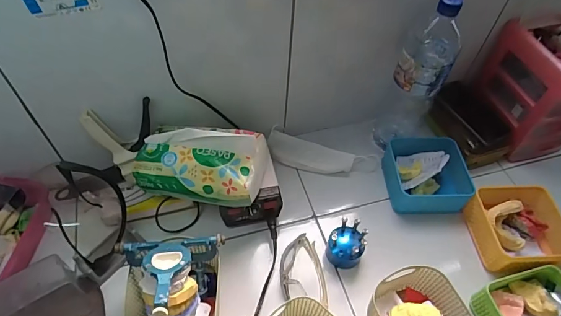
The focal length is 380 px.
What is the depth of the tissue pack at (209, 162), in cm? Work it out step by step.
Opposite edges: (135, 155), (264, 175)
Real size ~ 20.7 cm
Apparent size = sqrt((264 - 135)**2 + (175 - 155)**2) = 131 px
Depth = focal length * real size / apparent size = 380 * 20.7 / 131 = 60.0 cm
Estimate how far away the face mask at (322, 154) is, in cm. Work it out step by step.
Opposite edges: (267, 142), (376, 169)
Real size ~ 21.8 cm
Apparent size = sqrt((376 - 267)**2 + (169 - 142)**2) = 112 px
Depth = focal length * real size / apparent size = 380 * 21.8 / 112 = 74.0 cm
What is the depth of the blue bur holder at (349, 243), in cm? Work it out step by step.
Opposite edges: (344, 217), (344, 268)
Real size ~ 8.4 cm
Apparent size = 268 - 217 = 51 px
Depth = focal length * real size / apparent size = 380 * 8.4 / 51 = 62.6 cm
